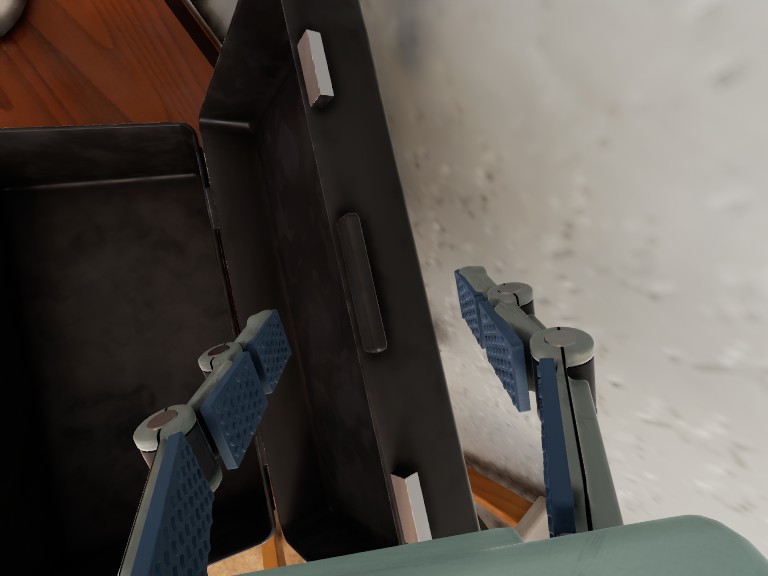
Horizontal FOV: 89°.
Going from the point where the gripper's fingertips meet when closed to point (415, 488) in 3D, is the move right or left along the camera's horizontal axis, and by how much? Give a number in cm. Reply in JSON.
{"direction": "right", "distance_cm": 2.1}

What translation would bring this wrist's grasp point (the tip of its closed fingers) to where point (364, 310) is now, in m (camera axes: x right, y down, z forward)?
(-0.003, -0.007, 0.022)

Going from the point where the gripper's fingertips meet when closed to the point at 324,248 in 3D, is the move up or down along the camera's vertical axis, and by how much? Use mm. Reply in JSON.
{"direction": "up", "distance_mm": 49}

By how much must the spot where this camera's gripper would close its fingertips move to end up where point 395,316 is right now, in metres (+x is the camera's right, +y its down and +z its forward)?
(0.012, -0.002, 0.043)

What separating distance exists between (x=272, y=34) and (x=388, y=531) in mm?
381

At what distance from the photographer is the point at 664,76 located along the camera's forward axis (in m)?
0.190

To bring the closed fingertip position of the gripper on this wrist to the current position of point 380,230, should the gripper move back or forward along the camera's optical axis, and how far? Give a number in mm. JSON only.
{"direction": "forward", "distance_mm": 46}

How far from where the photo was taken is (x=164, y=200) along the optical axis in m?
0.470

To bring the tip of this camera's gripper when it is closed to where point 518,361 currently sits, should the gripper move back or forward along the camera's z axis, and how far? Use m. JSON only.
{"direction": "back", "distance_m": 0.057}

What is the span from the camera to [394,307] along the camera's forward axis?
0.213 m

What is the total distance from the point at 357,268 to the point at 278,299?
21.8 centimetres

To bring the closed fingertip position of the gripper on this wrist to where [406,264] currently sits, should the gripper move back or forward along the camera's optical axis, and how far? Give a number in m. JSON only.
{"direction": "forward", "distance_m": 0.053}

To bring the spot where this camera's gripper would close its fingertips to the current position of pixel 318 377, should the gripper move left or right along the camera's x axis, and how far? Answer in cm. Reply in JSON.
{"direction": "left", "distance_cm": 5.5}

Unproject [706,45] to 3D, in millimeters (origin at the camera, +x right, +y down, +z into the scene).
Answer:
(141, -106, 172)

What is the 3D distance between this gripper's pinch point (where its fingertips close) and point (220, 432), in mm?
72

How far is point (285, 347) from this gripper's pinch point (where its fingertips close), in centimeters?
4.5

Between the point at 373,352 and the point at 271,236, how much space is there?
0.237 meters

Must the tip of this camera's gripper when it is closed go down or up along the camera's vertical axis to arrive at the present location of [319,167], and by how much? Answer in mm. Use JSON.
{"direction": "up", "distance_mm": 79}

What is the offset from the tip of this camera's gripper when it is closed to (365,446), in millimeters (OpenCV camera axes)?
(-9, 108, 142)

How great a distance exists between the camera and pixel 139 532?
0.253 feet
